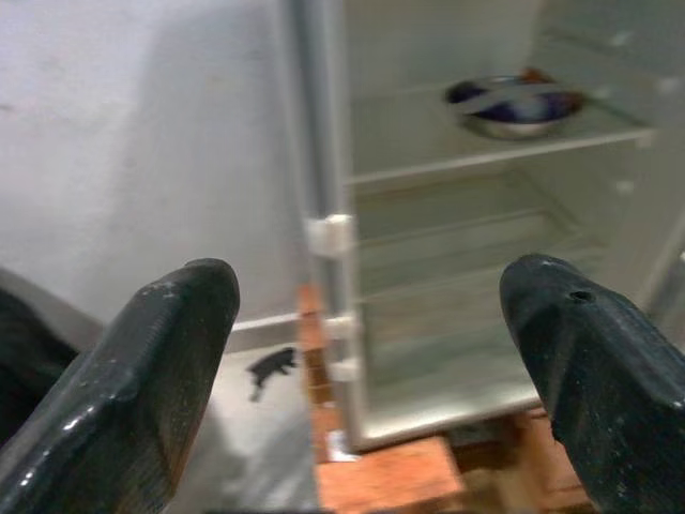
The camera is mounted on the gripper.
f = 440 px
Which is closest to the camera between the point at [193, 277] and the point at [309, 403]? The point at [193, 277].
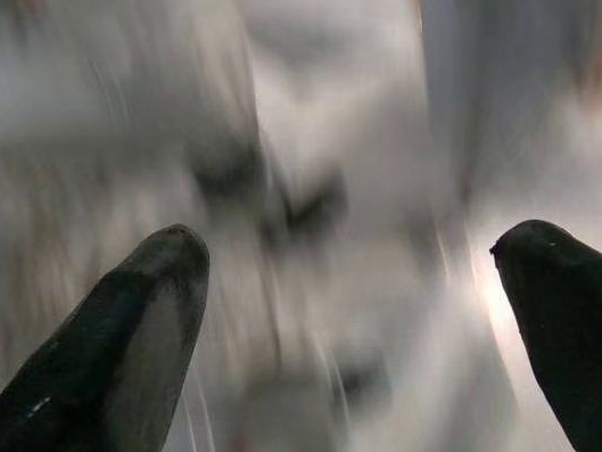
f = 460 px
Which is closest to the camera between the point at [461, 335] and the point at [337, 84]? The point at [461, 335].
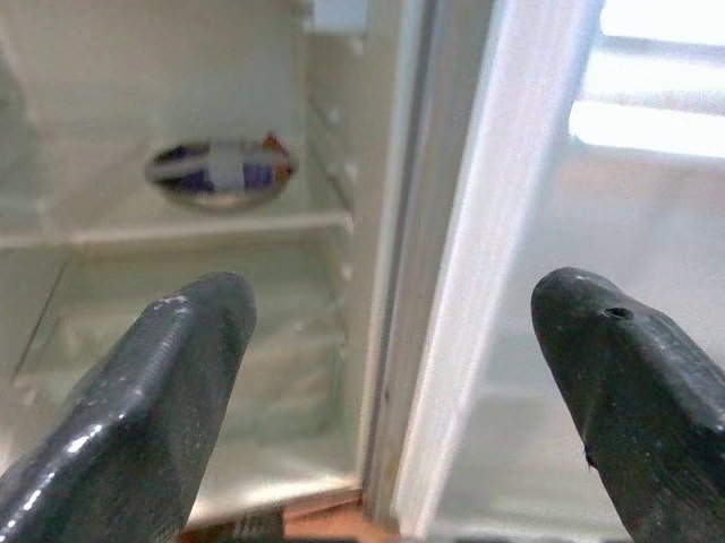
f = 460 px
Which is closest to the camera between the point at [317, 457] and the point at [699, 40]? The point at [699, 40].
